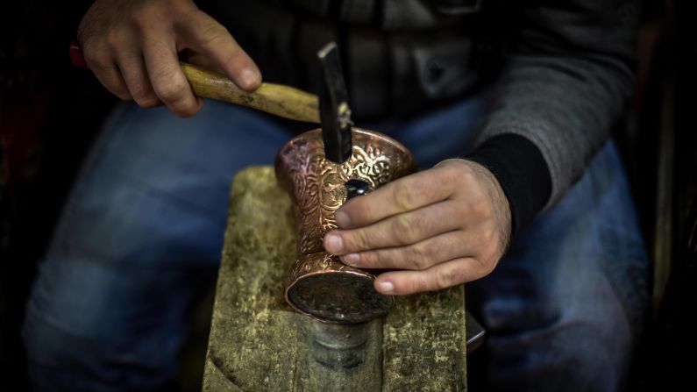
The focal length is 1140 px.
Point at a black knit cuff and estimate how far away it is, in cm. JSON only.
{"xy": [516, 174], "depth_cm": 102.5}
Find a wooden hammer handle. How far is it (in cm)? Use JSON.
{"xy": [235, 95], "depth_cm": 94.0}
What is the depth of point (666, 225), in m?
1.295
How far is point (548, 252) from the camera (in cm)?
116.9
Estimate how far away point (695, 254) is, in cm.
102.3
